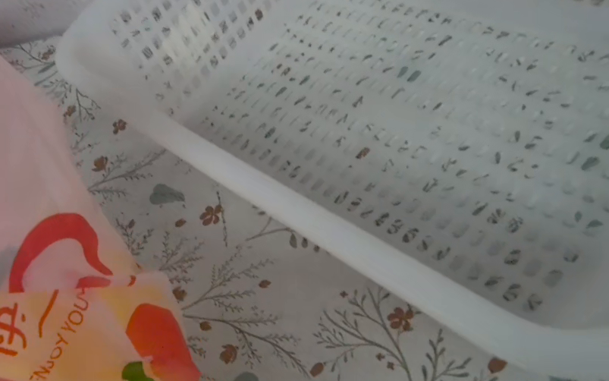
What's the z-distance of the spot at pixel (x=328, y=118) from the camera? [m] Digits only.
0.385

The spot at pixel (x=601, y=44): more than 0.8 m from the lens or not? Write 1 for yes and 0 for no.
0

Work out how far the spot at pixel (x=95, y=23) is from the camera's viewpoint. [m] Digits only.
0.346

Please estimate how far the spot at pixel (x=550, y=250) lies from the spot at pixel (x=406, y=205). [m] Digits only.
0.073

